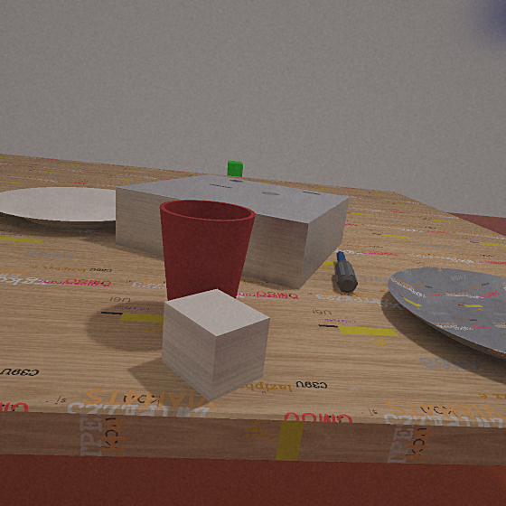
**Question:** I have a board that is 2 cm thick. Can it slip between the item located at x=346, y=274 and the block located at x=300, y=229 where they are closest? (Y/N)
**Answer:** N.

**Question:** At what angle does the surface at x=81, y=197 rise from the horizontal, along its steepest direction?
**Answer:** 20°.

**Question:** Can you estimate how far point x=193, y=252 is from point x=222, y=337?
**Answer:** 7 cm.

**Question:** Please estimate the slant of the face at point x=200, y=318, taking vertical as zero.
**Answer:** 89°.

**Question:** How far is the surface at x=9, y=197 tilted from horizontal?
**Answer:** 20°.

